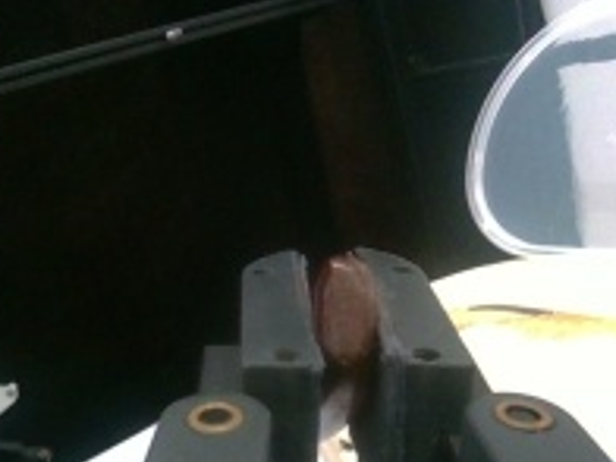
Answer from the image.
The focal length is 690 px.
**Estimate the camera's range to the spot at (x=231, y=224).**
1.49m

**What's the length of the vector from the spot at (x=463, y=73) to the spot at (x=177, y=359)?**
0.90m

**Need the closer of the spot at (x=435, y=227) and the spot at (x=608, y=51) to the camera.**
the spot at (x=608, y=51)

